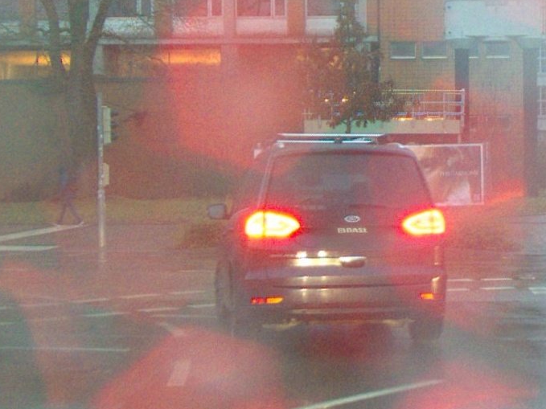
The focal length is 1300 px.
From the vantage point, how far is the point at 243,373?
10298 mm

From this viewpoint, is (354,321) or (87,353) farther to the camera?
(87,353)

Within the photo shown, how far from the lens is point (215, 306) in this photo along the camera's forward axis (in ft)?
34.2

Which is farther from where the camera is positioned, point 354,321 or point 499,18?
point 499,18

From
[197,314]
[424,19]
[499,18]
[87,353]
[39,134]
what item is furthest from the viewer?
[424,19]

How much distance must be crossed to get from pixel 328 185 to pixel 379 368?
1.45 meters

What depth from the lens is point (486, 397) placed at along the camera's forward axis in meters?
10.4

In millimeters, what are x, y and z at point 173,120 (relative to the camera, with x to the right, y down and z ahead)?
(-4038, -3292, 54342)

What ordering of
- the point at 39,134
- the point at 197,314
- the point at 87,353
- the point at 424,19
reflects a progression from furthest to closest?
the point at 424,19 → the point at 39,134 → the point at 87,353 → the point at 197,314

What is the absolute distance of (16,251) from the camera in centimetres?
3166

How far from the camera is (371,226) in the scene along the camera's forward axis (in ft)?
34.2

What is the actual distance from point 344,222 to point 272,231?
1.88 feet

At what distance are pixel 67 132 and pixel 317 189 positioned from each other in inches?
1795

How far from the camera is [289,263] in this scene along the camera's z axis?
10362 millimetres

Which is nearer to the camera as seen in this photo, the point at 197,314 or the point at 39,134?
the point at 197,314

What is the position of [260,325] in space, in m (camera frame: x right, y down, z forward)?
(-0.09, 0.91, 10.37)

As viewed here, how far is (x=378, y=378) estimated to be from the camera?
10381 mm

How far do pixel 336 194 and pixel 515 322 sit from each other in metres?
1.74

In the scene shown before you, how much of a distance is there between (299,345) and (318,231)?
2.85ft

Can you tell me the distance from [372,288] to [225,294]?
115cm

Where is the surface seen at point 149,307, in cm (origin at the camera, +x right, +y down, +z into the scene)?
(-94, 75, 1032)

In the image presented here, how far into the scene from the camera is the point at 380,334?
34.0 feet

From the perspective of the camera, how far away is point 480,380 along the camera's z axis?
10252mm
